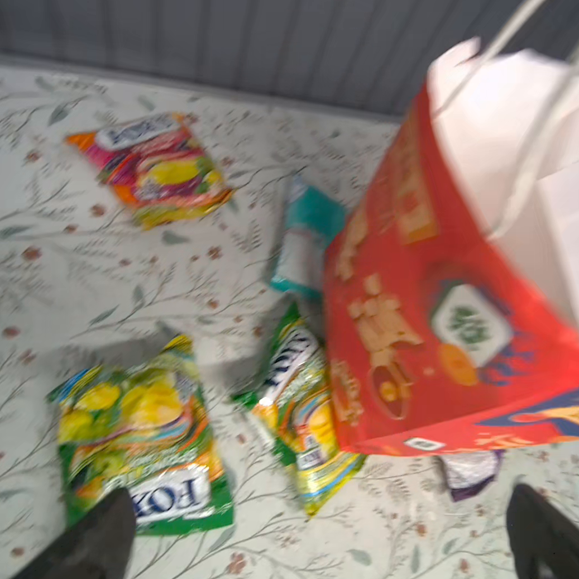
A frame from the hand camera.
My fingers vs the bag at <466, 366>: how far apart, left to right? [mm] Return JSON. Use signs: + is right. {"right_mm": 85}
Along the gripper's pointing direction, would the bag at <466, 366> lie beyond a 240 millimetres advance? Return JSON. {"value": false}
